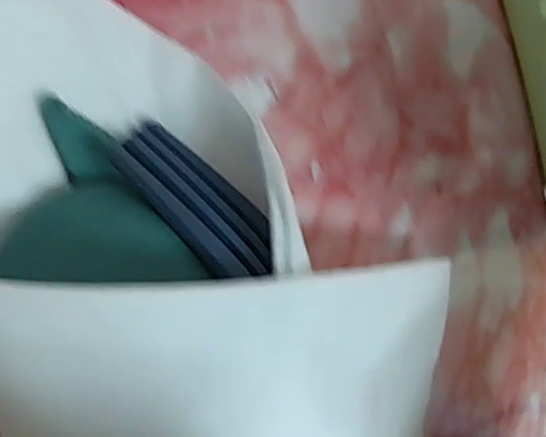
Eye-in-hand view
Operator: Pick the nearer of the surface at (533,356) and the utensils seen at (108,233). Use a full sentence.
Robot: Depth-wise, of the surface at (533,356) and the utensils seen at (108,233), the nearer is the utensils seen at (108,233).
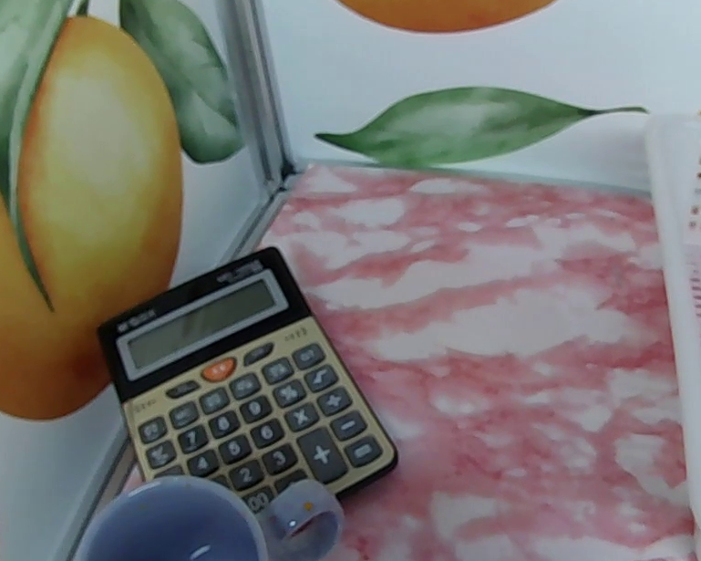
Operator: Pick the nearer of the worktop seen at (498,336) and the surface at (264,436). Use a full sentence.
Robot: Depth-wise, of the worktop seen at (498,336) and the surface at (264,436), the nearer is the surface at (264,436).
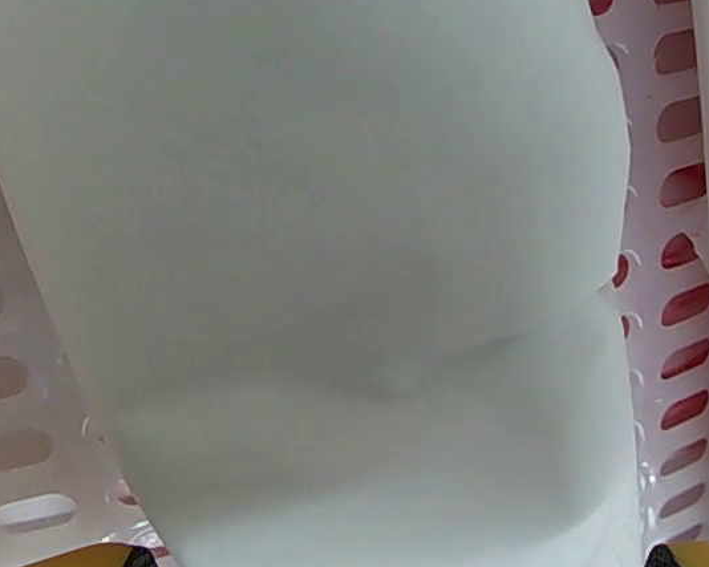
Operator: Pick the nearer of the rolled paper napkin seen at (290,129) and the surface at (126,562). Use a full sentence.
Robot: Depth-wise, of the rolled paper napkin seen at (290,129) and the surface at (126,562), the nearer is the rolled paper napkin seen at (290,129).
